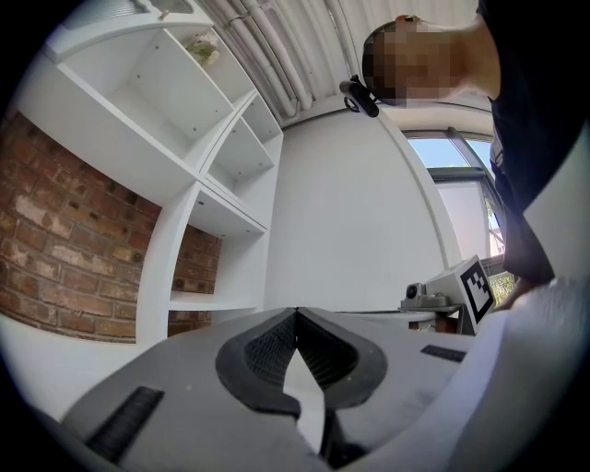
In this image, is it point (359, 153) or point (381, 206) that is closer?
point (381, 206)

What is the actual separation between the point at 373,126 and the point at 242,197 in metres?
1.31

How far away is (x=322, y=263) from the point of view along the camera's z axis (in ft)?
2.43

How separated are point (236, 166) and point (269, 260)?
22.89 inches

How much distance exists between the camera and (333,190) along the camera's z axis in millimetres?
887

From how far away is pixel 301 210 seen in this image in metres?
0.92

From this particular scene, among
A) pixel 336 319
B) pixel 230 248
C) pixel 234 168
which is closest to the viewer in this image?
pixel 336 319

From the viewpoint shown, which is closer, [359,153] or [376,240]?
[376,240]

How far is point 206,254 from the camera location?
58.3cm

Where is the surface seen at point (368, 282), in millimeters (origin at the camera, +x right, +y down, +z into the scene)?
(353, 231, 616)

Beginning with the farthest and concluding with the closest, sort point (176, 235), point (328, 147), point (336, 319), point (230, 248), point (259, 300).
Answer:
point (328, 147), point (230, 248), point (259, 300), point (176, 235), point (336, 319)

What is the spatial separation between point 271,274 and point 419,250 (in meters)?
0.84

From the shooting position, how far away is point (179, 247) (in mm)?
217

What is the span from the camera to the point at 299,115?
3.859 ft

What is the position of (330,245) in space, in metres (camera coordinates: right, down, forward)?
(0.192, 0.057, 0.759)

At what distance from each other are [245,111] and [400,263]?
1.15m

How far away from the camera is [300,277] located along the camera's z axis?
75.7cm

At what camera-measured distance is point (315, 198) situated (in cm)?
91.4

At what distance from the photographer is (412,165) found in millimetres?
712

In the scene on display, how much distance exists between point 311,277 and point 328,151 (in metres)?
1.00

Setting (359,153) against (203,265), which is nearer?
(203,265)

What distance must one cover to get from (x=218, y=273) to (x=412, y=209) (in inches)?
40.60

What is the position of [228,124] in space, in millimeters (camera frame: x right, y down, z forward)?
(-216, -353, 348)
